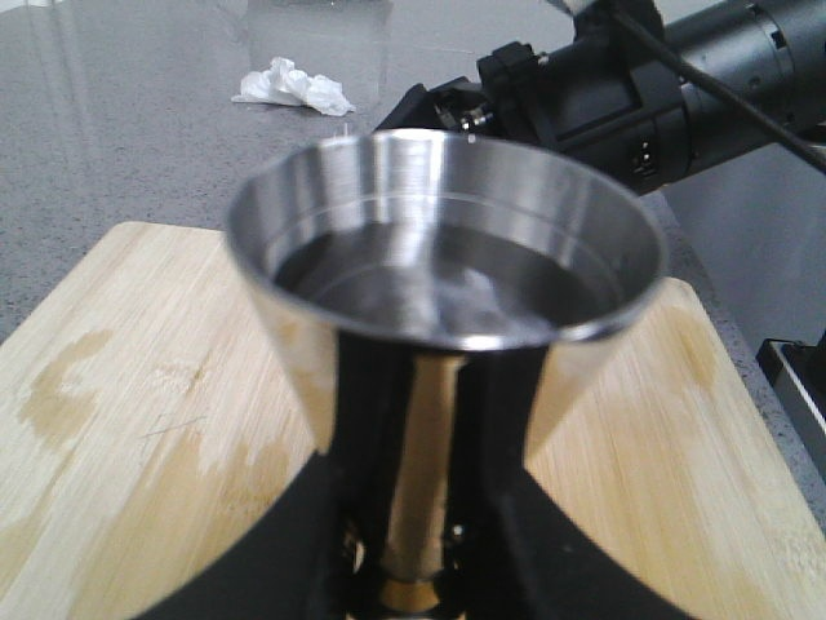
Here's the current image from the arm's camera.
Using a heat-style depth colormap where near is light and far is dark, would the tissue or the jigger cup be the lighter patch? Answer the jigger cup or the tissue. the jigger cup
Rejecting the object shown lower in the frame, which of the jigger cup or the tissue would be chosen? the tissue
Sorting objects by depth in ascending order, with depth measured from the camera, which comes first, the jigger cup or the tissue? the jigger cup
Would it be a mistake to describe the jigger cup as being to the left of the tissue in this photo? yes
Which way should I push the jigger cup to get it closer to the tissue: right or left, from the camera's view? left
